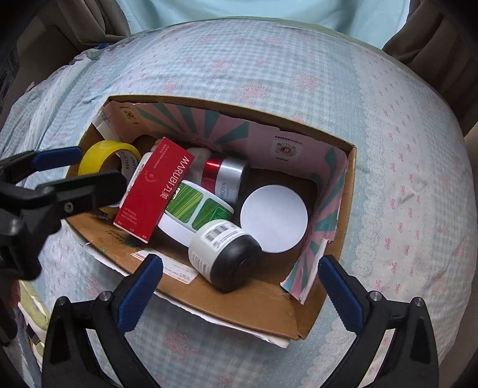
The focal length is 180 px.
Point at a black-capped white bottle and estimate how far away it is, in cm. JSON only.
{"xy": [226, 250], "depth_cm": 14.0}
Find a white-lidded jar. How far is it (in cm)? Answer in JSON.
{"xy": [273, 217], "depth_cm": 17.8}
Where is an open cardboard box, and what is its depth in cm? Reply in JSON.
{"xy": [263, 307], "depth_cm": 13.7}
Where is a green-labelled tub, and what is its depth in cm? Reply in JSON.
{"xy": [194, 209], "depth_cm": 16.5}
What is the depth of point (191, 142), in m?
0.237
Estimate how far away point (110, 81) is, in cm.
33.8
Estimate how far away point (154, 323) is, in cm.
20.1
